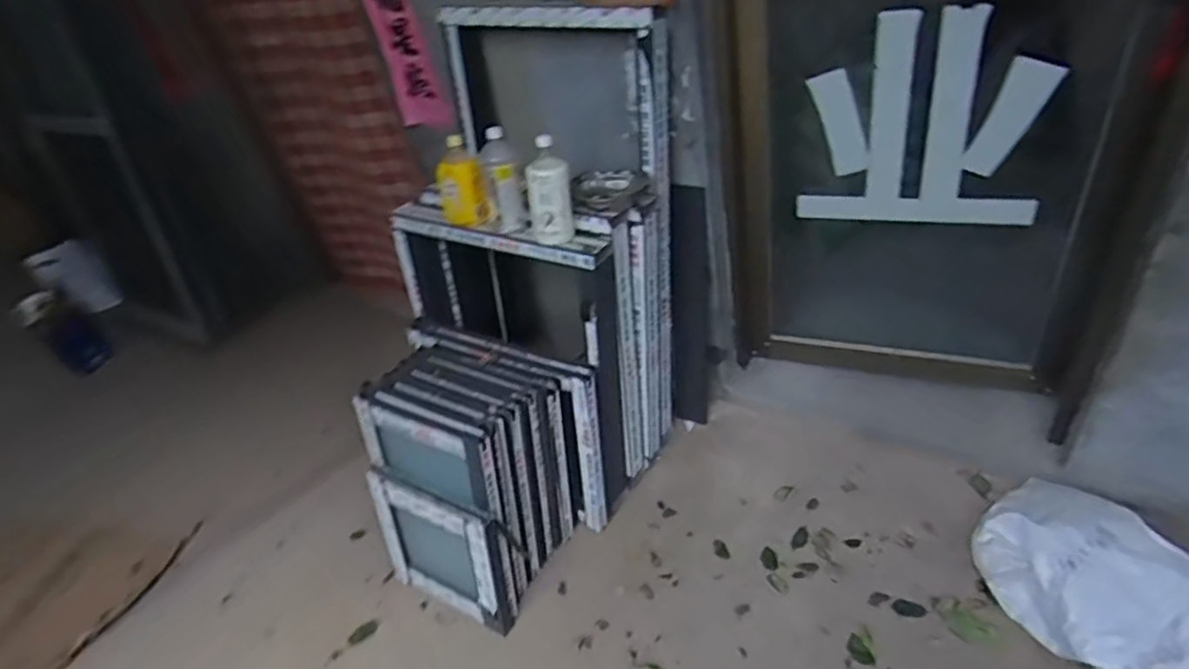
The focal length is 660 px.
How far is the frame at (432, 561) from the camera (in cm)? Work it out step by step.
Opposite edges: (370, 469), (505, 634)
Actual size ≈ 51.3 cm
Size in the image = √((505 - 370)² + (634 - 469)²) = 213 px
Distance = focal length · actual size / size in the image = 660 · 51.3 / 213 = 159.0 cm
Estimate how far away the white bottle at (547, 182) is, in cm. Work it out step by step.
Opposite edges: (544, 133), (553, 245)
Actual size ≈ 24.2 cm
Size in the image = √((553 - 544)² + (245 - 133)²) = 112 px
Distance = focal length · actual size / size in the image = 660 · 24.2 / 112 = 142.6 cm
